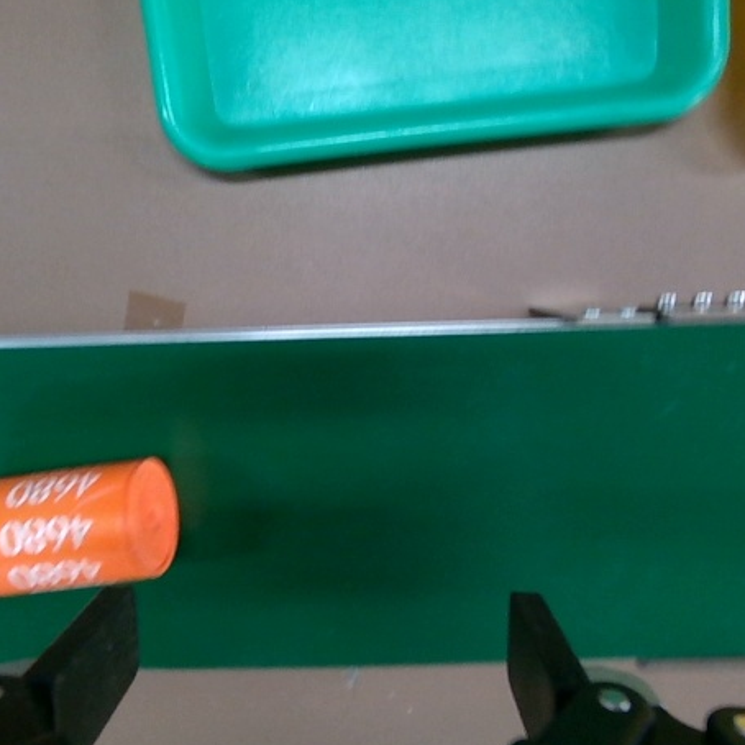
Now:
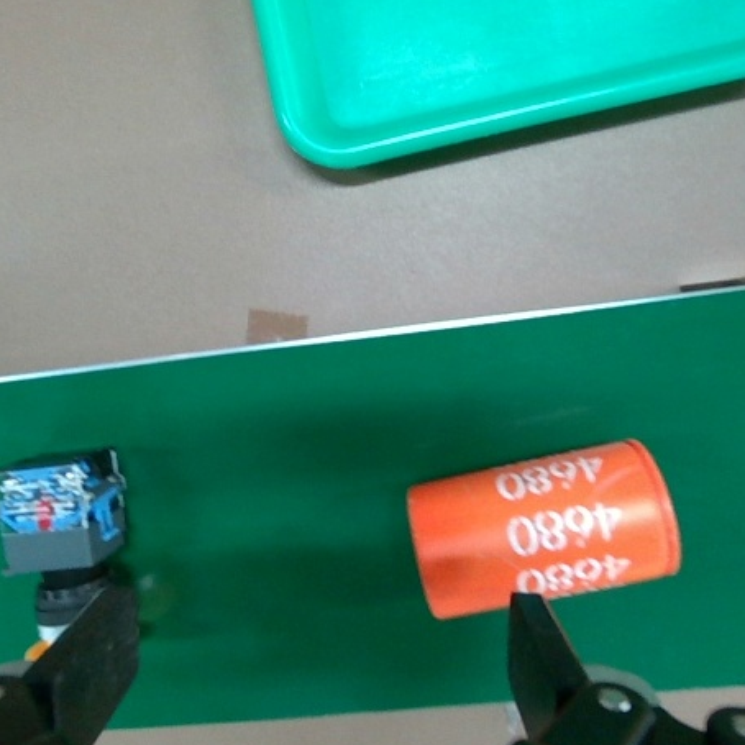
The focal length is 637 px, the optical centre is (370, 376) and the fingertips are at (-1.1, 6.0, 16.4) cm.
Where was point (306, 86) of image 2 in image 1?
[191, 84]
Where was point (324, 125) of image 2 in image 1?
[207, 125]
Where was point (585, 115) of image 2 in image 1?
[452, 144]
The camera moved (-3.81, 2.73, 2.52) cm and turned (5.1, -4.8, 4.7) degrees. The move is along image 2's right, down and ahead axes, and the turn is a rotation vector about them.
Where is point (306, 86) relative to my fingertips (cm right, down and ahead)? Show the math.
Same point in image 1: (191, 84)
Lens distortion: small
With the camera's turn undone = (191, 84) rotated by (-5.1, 4.8, -4.7) degrees = (233, 168)
Shift in y = 168 − 86 = 82 px
Pixels from centre = 168 − 376 = -208 px
Depth = (focal length × move down − pixels from centre × move ahead) / shift = (637 × 2.73 − (-208) × 2.52) / 82 = (1739.01 − (-524.16)) / 82 = 2263.17 / 82 = 27.6 cm
Right of the camera = (x − centre x) × depth / focal length = (306 − 370) × 27.6 / 637 = -2.8 cm
Down from the camera = (y − centre y) × depth / focal length = (86 − 376) × 27.6 / 637 = -12.6 cm
From the fingertips = (right, down, depth) − fingertips = (-2.8, -12.6, 27.6) − (-1.1, 6.0, 16.4) = (-1.7, -18.6, 11.2) cm
If I closed now, would that point be between the fingertips? no
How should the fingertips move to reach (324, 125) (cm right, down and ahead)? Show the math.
Same point in image 1: (207, 125)
Lens distortion: small
With the camera's turn undone = (207, 125) rotated by (-5.1, 4.8, -4.7) degrees = (250, 204)
Shift in y = 204 − 125 = 79 px
Pixels from centre = 204 − 376 = -172 px
Depth = (focal length × move down − pixels from centre × move ahead) / shift = (637 × 2.73 − (-172) × 2.52) / 79 = (1739.01 − (-433.44)) / 79 = 2172.45 / 79 = 27.5 cm
Right of the camera = (x − centre x) × depth / focal length = (324 − 370) × 27.5 / 637 = -2.0 cm
Down from the camera = (y − centre y) × depth / focal length = (125 − 376) × 27.5 / 637 = -10.8 cm
From the fingertips = (right, down, depth) − fingertips = (-2.0, -10.8, 27.5) − (-1.1, 6.0, 16.4) = (-0.9, -16.8, 11.1) cm
If I closed now, would that point be between the fingertips? no
